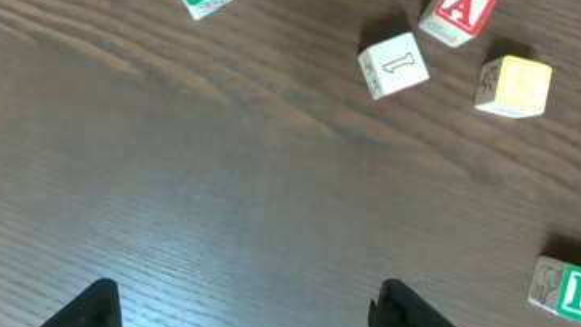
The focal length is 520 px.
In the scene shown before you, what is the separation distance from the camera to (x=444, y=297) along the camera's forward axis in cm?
34.6

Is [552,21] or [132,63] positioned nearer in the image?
[132,63]

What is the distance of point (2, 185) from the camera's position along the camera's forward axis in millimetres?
322

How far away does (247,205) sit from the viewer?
1.100ft

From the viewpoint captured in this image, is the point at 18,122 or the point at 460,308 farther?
the point at 460,308

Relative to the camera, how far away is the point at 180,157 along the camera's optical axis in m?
0.331

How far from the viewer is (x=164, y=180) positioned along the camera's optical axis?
33.1cm

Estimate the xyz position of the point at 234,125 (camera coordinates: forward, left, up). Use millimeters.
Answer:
(334, 37, 25)

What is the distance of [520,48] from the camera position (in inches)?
13.76

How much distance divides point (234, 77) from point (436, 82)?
0.430ft

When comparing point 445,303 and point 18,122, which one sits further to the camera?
point 445,303

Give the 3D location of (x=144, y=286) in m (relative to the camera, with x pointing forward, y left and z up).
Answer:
(0.330, 0.093, -0.078)

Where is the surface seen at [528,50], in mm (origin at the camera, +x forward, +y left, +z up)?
(350, -155, 74)

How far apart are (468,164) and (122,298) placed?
237 mm

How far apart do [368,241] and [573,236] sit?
0.131 meters

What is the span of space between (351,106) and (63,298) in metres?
0.222

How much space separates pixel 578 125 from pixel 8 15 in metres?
0.380

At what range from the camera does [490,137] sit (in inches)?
13.70

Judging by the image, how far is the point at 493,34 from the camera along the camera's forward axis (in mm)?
348

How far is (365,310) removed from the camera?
0.342m

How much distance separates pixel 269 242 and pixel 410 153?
0.352 ft
